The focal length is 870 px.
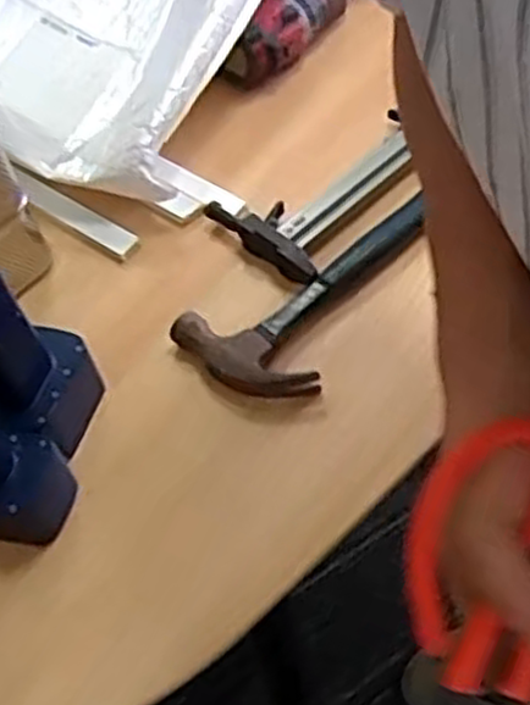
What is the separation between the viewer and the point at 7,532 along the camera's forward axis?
1.759ft

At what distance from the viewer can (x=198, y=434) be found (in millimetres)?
597

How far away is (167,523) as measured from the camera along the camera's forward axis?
563 millimetres

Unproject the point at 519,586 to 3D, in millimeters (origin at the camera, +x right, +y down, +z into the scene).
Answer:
(104, 95, 344)

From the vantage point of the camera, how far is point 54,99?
709 millimetres

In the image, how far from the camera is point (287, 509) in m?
0.56

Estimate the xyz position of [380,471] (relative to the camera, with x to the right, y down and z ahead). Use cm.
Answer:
(7.7, 7.8, 56.5)

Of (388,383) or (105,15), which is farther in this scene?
(105,15)

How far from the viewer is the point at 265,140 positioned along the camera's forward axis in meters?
0.74

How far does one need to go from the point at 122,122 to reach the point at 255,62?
5.44 inches

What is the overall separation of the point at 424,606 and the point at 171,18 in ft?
1.85

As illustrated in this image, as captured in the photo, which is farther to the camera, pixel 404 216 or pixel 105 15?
pixel 105 15

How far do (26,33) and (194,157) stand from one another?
16.3 cm

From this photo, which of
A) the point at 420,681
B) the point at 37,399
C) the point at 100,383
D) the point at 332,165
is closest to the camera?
the point at 37,399

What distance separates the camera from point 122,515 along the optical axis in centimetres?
57.2

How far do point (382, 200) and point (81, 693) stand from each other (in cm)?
39.9

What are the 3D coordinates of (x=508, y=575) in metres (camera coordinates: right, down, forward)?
(0.100, 0.091, 0.345)

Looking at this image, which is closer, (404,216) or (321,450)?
(321,450)

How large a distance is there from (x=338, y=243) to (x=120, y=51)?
0.25m

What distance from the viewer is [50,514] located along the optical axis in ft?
1.83

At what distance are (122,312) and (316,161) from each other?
212mm

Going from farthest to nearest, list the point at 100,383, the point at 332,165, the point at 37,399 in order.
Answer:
the point at 332,165 → the point at 100,383 → the point at 37,399

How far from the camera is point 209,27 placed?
69.8 centimetres
